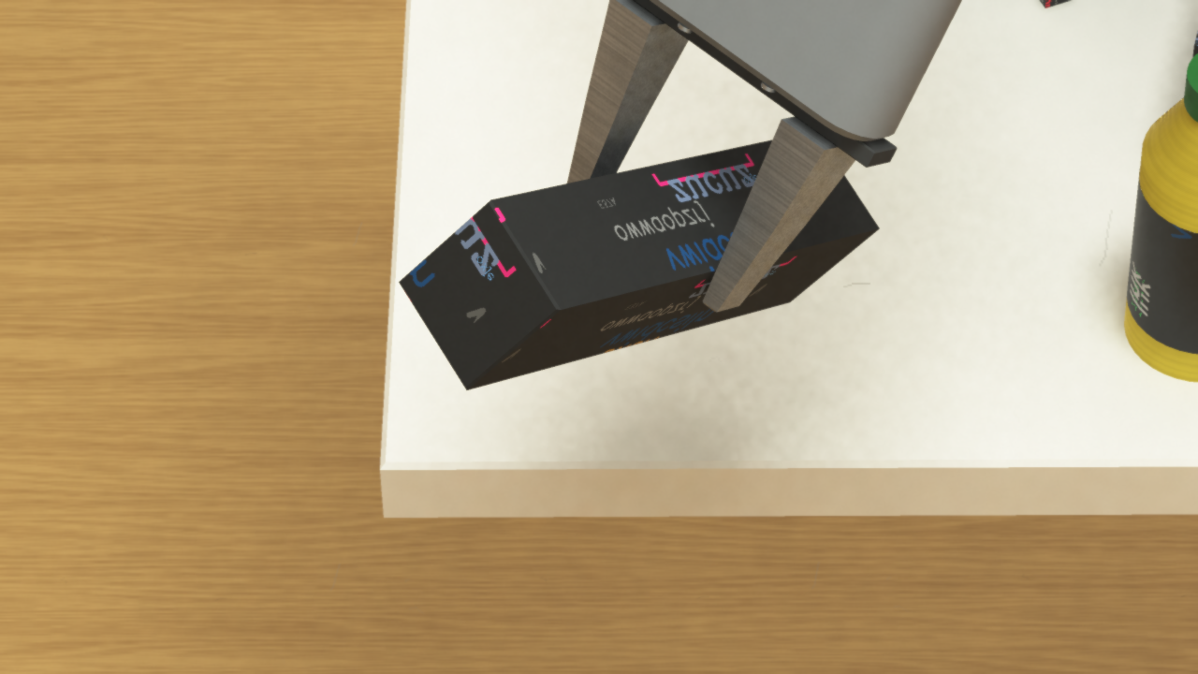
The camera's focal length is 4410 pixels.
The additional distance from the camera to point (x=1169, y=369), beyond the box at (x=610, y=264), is 0.9 feet.
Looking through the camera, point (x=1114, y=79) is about 5.6 feet away.
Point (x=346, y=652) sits 8.8 feet from the camera.
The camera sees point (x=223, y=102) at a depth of 9.9 feet.
